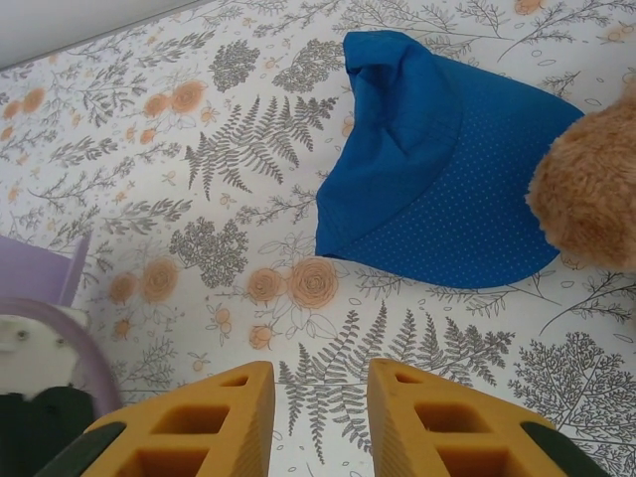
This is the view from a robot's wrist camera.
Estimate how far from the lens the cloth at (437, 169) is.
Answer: roughly 9.2 in
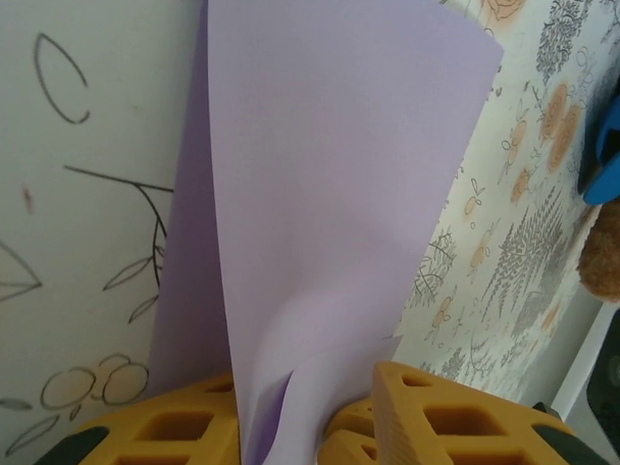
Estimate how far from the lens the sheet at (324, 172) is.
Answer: roughly 3.7 in
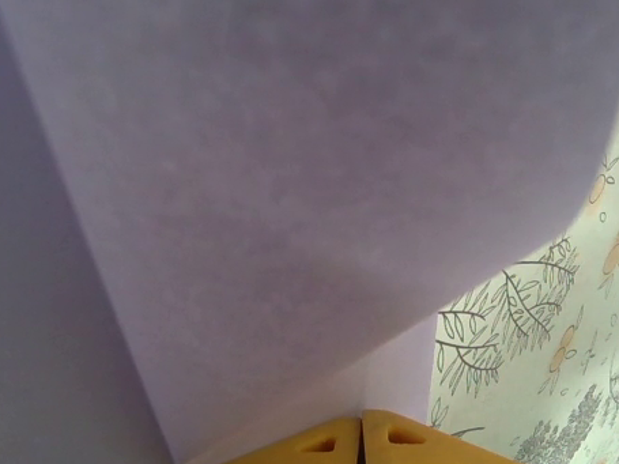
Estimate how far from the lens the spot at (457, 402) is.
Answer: roughly 4.8 in
